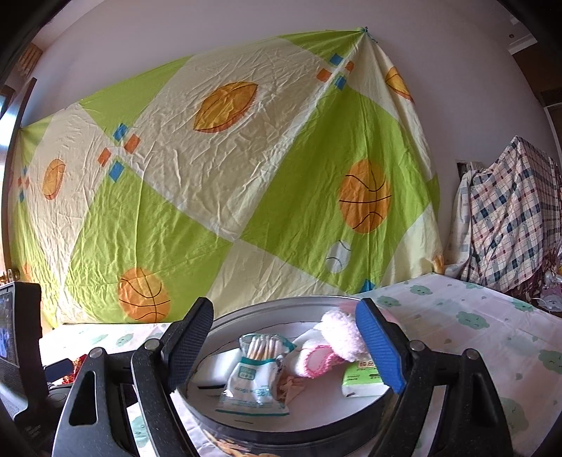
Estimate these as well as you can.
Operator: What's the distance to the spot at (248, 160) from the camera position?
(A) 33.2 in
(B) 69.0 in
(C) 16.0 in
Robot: (C)
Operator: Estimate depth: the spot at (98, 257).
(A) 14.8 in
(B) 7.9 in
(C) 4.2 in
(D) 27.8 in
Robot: (A)
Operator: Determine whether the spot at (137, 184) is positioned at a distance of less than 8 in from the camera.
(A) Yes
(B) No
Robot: (B)
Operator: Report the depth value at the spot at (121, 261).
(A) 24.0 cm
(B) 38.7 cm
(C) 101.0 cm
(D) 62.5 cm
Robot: (B)
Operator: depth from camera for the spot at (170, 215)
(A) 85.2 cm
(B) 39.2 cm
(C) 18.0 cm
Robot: (B)
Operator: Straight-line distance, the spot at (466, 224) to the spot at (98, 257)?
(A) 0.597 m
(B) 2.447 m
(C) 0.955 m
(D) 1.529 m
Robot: (C)
